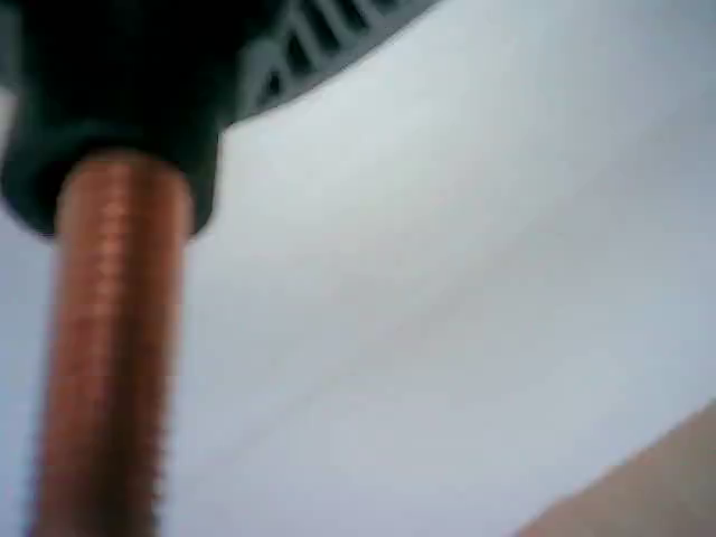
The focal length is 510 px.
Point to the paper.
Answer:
(448, 280)

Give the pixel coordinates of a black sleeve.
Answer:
(101,106)

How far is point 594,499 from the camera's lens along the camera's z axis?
0.722ft

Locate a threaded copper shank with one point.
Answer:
[106, 336]
